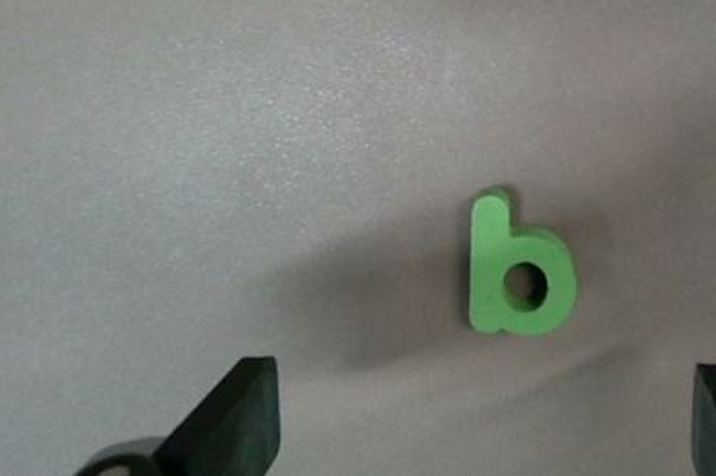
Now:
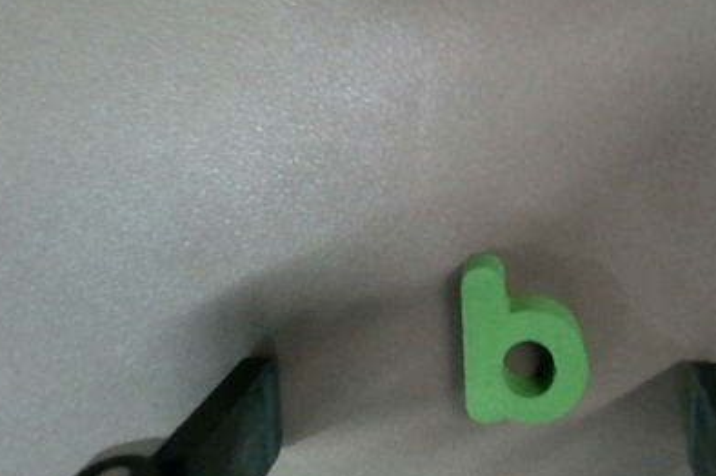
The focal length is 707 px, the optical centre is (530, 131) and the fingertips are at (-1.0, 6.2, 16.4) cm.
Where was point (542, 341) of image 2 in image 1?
[538, 263]
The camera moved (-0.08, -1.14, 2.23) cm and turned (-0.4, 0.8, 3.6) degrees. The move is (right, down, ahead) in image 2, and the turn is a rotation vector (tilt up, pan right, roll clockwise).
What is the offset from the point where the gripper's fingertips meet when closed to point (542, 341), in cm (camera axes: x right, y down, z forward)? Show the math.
In image 1: (538, 263)
Lens distortion: small
With the camera's turn undone = (538, 263) rotated by (0.4, -0.8, -3.6) degrees = (536, 257)
Disparity in y = 257 - 341 = -84 px
Pixels from centre = 257 - 131 = 126 px
Depth = (focal length * move down - pixels from centre * move ahead) / disparity = (707 * (-1.14) - 126 * 2.23) / (-84) = (-805.98 - 280.98) / (-84) = -1086.96 / (-84) = 12.9 cm
Right of the camera = (x - centre x) * depth / focal length = (542 - 530) * 12.9 / 707 = 0.2 cm
Down from the camera = (y - centre y) * depth / focal length = (341 - 131) * 12.9 / 707 = 3.8 cm
Offset = (right, down, depth) - fingertips = (0.2, 3.8, 12.9) - (-1.0, 6.2, 16.4) = (1.2, -2.4, -3.5) cm
Is that point where the fingertips would close? no
